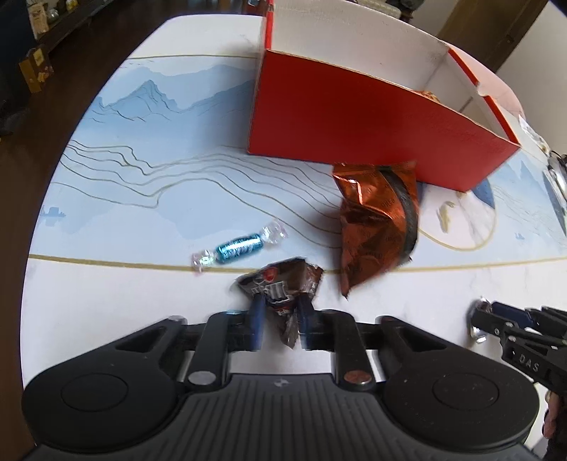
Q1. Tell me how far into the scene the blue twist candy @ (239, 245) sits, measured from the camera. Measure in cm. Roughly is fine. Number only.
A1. 19

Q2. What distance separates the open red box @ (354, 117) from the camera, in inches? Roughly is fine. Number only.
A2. 7

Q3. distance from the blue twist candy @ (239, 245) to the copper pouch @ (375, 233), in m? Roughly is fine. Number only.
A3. 0.10

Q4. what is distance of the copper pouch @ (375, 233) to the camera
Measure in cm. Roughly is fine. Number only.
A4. 17

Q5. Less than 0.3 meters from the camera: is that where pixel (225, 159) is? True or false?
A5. True

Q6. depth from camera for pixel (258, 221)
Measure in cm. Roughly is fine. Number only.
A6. 21

